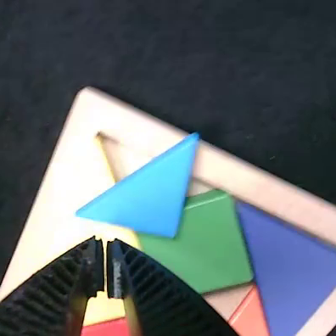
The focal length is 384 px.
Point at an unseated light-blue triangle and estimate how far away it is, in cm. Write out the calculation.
Location: (146, 193)
Edge pixels: (134, 171), (177, 235)
Size in the image = √((177 − 134)² + (235 − 171)²) = 77 px
Actual size ≈ 2.8 cm
Depth = focal length × actual size / size in the image = 384 × 2.8 / 77 = 14.0 cm
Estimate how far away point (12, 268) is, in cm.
16.1
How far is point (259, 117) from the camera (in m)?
0.14
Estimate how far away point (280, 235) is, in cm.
14.2
